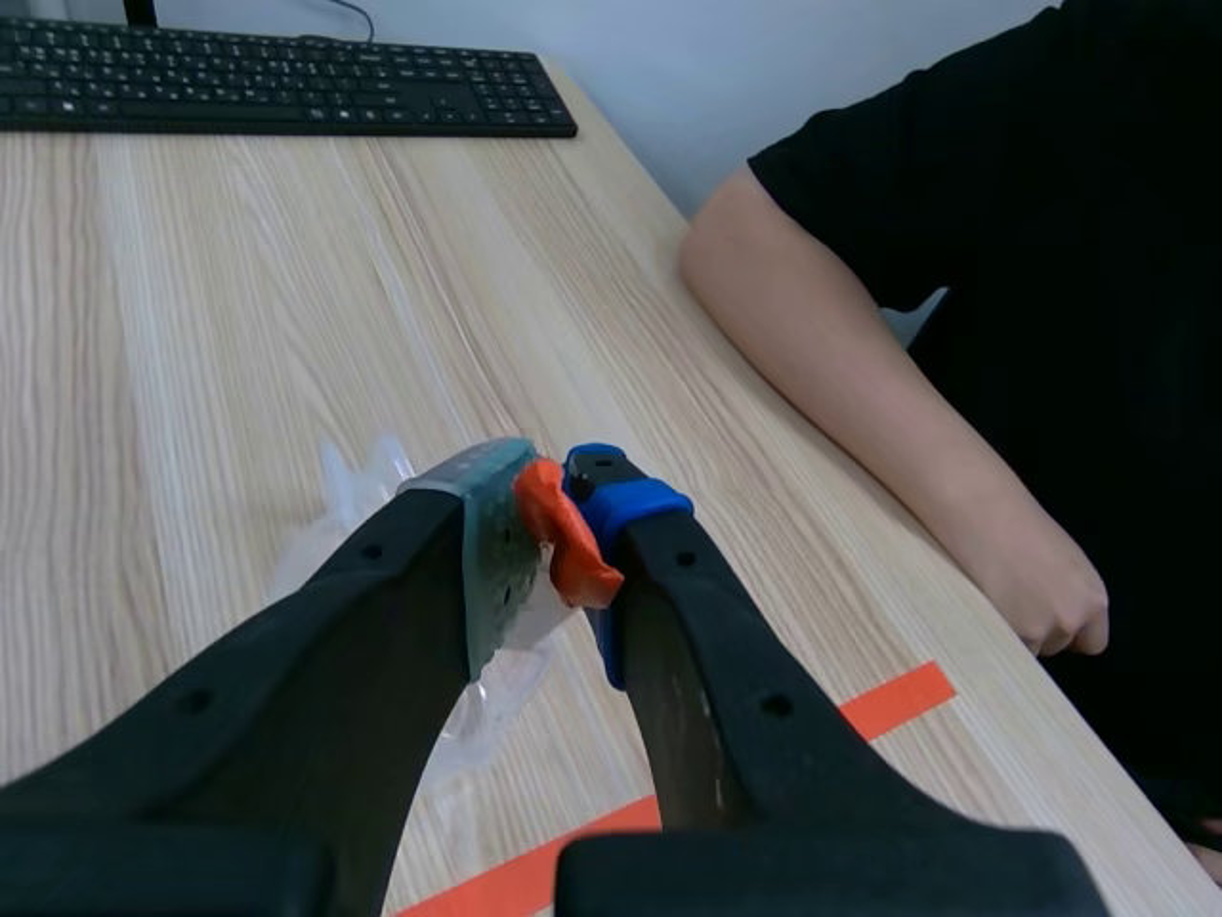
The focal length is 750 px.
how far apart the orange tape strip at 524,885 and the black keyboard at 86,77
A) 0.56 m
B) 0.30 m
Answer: A)
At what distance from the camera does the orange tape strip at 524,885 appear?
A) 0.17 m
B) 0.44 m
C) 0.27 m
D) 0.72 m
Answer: C)
